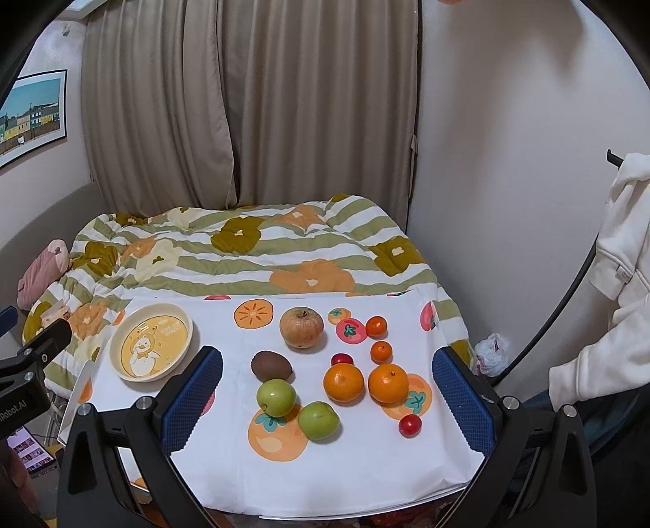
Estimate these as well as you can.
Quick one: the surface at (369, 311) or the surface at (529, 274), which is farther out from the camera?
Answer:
The surface at (529, 274)
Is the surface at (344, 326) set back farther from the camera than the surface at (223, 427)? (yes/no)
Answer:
Yes
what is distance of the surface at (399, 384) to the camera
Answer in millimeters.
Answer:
About 318 millimeters
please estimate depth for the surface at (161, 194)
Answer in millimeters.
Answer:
About 1285 millimeters
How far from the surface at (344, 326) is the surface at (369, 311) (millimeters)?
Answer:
About 65 millimeters
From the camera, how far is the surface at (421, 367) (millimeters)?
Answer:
About 384 millimeters
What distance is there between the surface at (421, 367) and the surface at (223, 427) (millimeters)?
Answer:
About 330 millimeters
